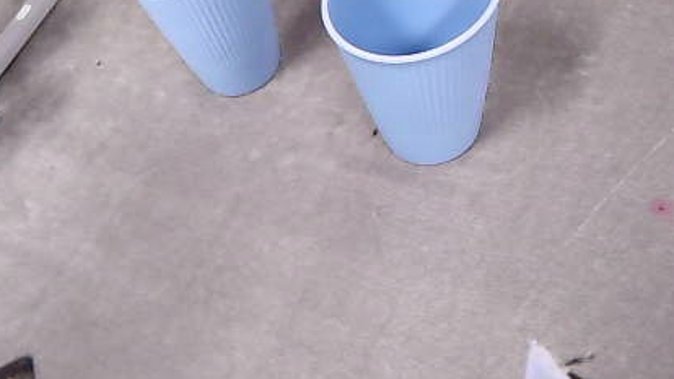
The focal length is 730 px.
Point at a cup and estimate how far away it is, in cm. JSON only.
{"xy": [411, 2], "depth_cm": 38.6}
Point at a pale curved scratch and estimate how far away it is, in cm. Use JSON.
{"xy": [616, 191], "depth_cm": 37.9}
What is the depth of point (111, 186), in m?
0.47
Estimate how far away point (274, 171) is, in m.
0.44
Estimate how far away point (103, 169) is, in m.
0.48
